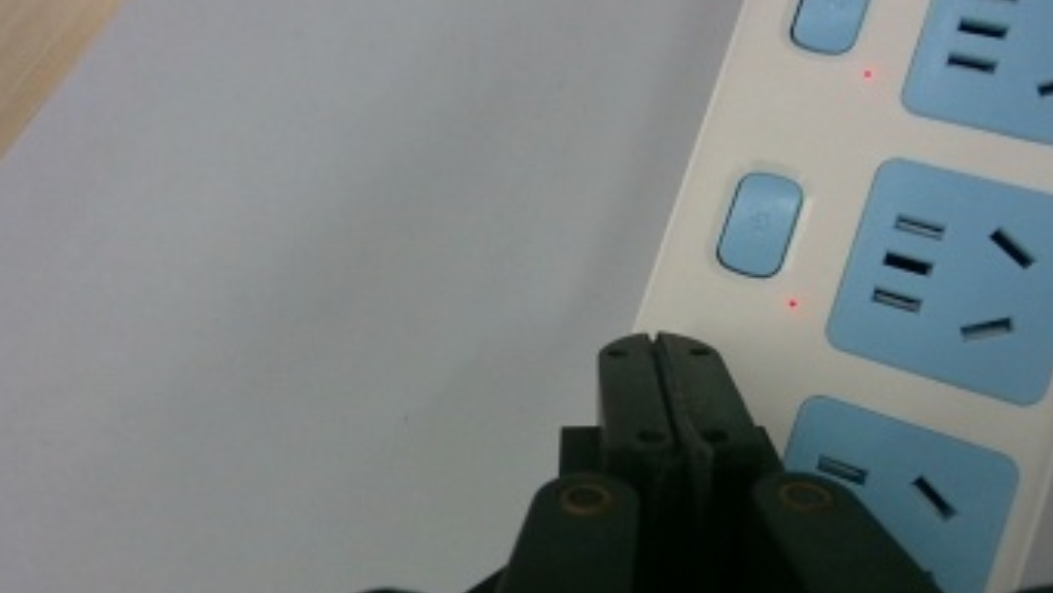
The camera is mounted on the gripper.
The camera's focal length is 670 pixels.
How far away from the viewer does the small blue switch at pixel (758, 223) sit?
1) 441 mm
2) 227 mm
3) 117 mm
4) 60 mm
3
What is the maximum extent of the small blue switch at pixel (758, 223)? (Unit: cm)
1.9 cm
